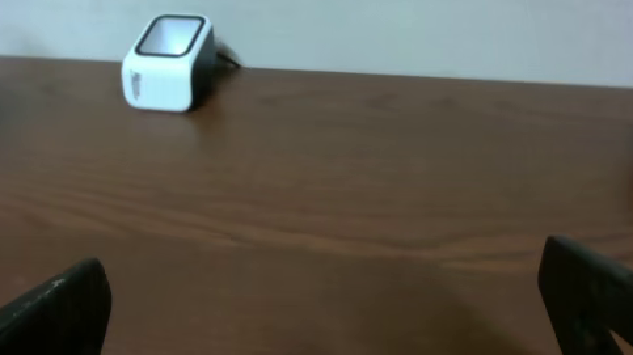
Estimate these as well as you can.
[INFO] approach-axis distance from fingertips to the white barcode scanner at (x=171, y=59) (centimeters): 41
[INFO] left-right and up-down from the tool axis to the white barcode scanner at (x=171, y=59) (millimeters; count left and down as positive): +165, +59
